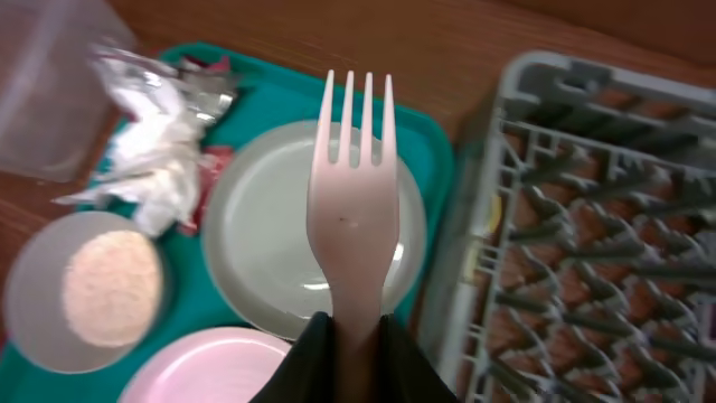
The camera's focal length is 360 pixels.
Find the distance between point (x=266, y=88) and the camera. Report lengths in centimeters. 35.4 centimeters
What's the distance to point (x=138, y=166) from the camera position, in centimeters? 30.0 centimeters
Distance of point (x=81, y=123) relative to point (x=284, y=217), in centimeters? 20.3 centimeters
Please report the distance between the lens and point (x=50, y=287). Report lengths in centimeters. 30.0 centimeters
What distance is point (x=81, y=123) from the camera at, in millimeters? 325 millimeters
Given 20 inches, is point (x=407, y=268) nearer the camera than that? yep
